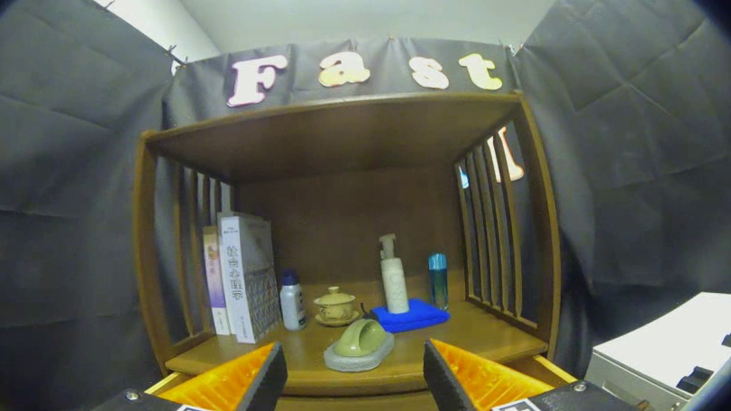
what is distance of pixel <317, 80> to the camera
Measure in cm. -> 120.4 cm.
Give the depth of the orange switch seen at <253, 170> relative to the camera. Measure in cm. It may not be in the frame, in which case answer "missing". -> missing
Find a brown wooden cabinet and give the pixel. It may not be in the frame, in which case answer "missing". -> <342, 146>
